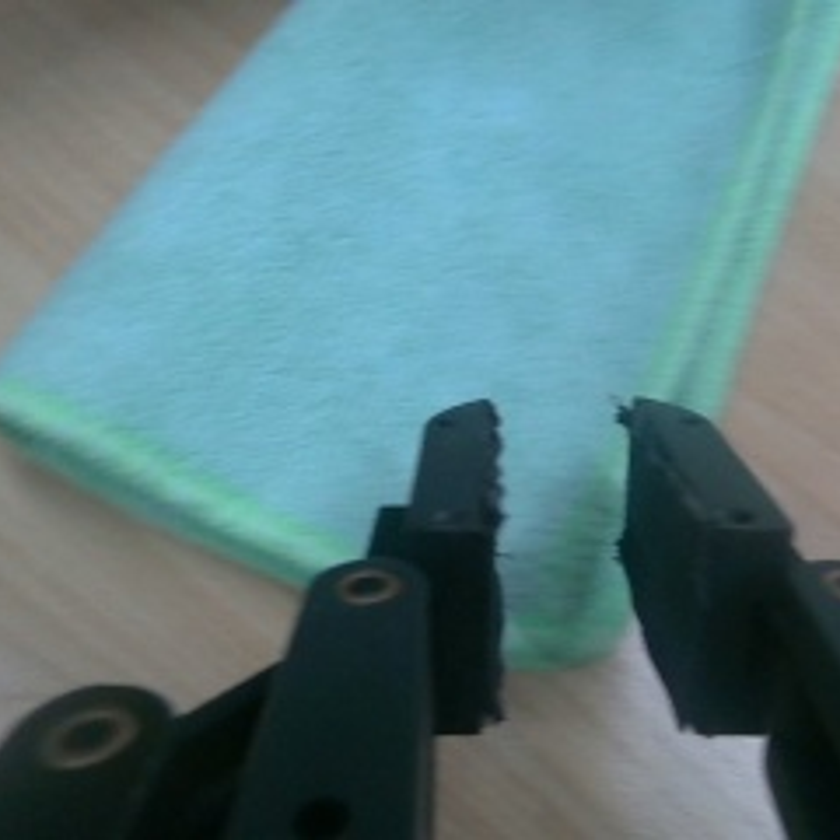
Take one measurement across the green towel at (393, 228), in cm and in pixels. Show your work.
Actual size ≈ 13.5 cm
Edges: (171, 147), (737, 354)
Size in pixels = sqrt((737 - 171)^2 + (354 - 147)^2) = 603 px
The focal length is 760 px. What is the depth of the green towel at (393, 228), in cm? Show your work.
Distance = focal length * actual size / size in pixels = 760 * 13.5 / 603 = 17.0 cm
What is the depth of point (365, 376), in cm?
14.8
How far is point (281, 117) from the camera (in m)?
0.18
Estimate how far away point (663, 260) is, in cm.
16.5
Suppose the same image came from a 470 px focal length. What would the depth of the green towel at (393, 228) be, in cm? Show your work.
Distance = focal length * actual size / size in pixels = 470 * 13.5 / 603 = 10.5 cm
